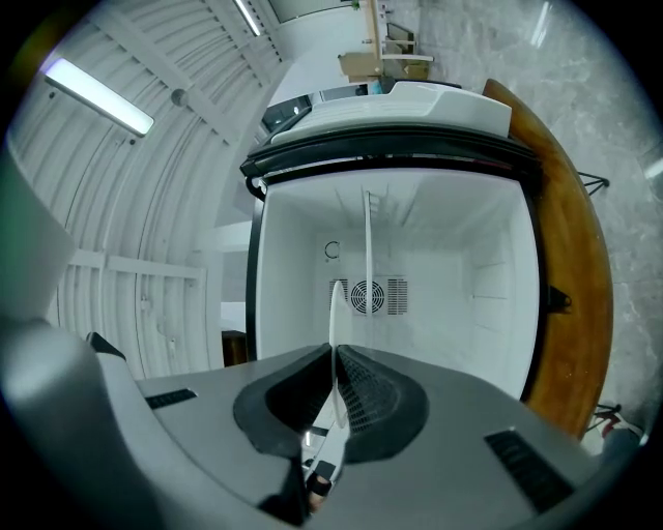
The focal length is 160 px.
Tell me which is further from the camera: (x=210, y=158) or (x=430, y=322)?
(x=210, y=158)

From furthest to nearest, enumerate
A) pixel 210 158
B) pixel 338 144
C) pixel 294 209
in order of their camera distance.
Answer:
pixel 210 158 → pixel 294 209 → pixel 338 144

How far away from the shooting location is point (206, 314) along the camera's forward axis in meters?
1.585

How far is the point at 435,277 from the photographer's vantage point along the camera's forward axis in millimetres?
355

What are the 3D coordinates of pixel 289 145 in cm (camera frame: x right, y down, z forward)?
(-6.6, -18.1, 19.2)

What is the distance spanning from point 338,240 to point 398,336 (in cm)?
29.6

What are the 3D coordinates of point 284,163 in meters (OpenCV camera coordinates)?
(-0.078, -0.165, 0.214)

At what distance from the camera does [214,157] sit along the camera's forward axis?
1.737 meters

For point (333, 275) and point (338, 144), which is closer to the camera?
point (338, 144)

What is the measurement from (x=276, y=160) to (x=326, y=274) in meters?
0.284

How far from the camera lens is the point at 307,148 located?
0.194 meters

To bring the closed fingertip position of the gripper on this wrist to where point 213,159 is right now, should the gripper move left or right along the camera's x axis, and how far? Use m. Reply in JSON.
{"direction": "left", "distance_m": 1.796}

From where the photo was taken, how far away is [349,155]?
20.4cm

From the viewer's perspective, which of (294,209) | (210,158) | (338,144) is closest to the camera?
(338,144)

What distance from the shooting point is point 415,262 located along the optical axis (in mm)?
369

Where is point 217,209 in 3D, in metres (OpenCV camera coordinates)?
(-1.533, -0.763, 1.702)

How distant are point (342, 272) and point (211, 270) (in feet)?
6.592

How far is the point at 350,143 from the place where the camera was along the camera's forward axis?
18.6 centimetres

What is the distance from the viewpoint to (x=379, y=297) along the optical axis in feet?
1.259

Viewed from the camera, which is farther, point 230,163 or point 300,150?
point 230,163

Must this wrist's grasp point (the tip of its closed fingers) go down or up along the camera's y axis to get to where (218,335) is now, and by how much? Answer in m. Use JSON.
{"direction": "down", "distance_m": 0.849}

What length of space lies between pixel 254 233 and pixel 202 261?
207.7cm

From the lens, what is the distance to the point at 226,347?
1.930 m

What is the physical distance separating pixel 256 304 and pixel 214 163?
2798mm

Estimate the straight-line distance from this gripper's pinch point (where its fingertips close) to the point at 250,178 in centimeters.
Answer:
27.3

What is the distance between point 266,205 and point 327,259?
0.212m

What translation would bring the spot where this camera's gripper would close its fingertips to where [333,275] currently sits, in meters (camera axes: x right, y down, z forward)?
(0.004, -0.032, 0.301)
